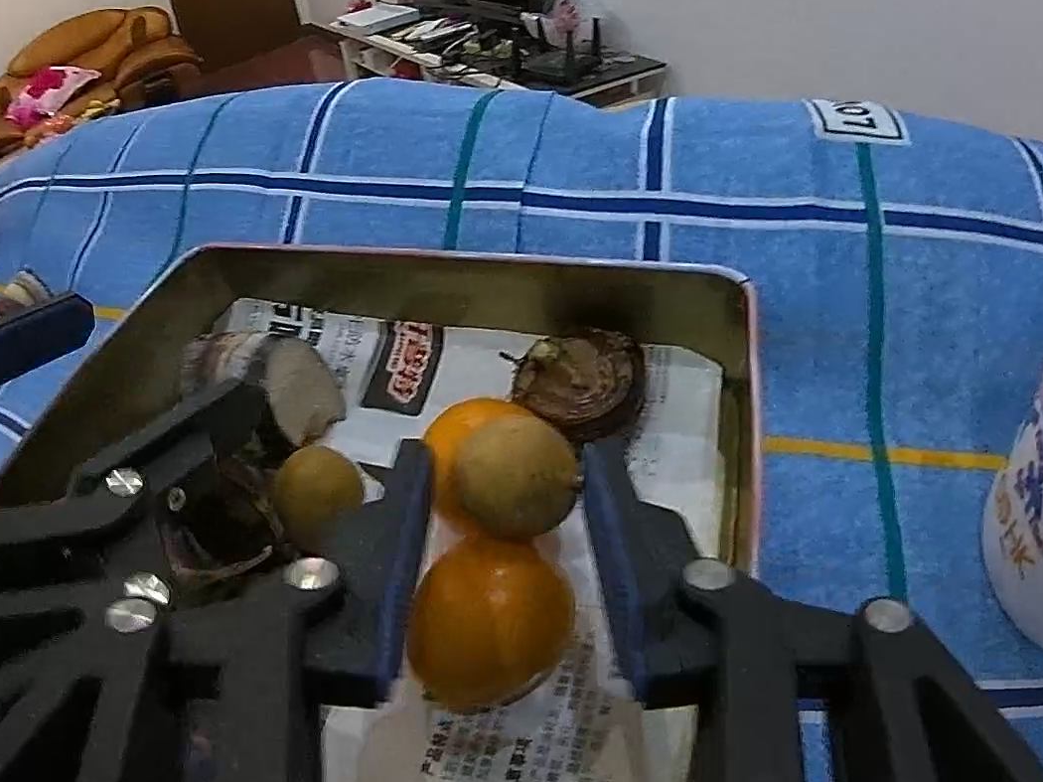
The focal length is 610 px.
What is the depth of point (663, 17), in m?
1.34
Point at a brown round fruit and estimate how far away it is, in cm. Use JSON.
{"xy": [516, 479], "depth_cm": 10.8}
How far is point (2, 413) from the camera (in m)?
0.22
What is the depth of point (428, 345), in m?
0.21
